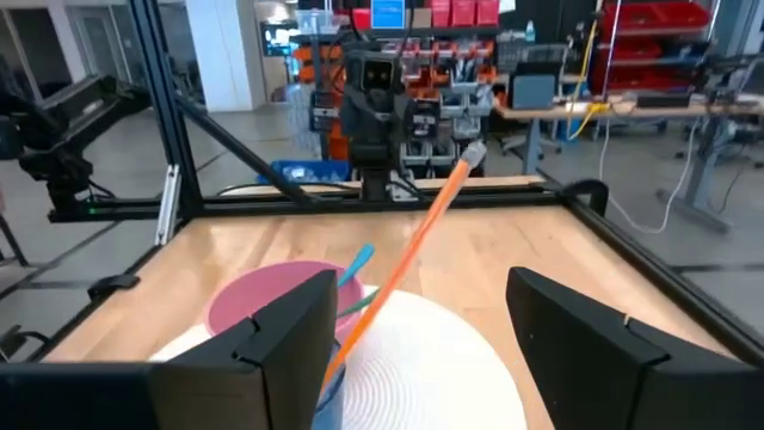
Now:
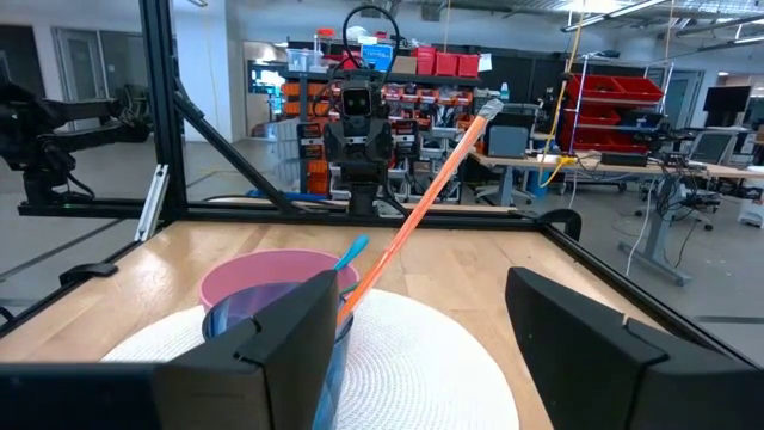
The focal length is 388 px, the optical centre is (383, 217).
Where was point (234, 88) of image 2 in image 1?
[249, 53]
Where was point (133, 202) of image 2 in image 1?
[150, 202]
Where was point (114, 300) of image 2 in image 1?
[137, 314]
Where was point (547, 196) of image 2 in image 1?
[578, 142]
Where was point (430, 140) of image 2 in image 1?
[450, 97]
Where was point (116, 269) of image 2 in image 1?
[138, 279]
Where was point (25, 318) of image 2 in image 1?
[59, 338]
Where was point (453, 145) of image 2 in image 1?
[474, 101]
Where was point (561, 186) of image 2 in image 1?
[594, 131]
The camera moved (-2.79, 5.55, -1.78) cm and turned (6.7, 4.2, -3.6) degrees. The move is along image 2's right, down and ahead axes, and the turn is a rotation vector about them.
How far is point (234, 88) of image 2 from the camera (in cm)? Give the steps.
Match in image 1: (249, 53)
Lens distortion: small
With the camera's turn undone = (249, 53) rotated by (-6.7, -4.2, 3.6) degrees = (232, 92)
Shift in y = 92 - 88 = 4 px, too small to triangulate
Depth by eye: about 501.4 cm
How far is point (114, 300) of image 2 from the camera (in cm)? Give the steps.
Match in image 1: (137, 314)
Lens distortion: small
With the camera's turn undone = (137, 314) rotated by (-6.7, -4.2, 3.6) degrees = (77, 352)
Shift in y = 352 - 300 = 52 px
Pixels from centre = 352 - 217 = 135 px
Depth = (focal length * move down - pixels from centre * move ahead) / shift = (388 * 5.55 - 135 * (-1.78)) / 52 = (2153.4 - (-240.3)) / 52 = 2393.7 / 52 = 46.0 cm
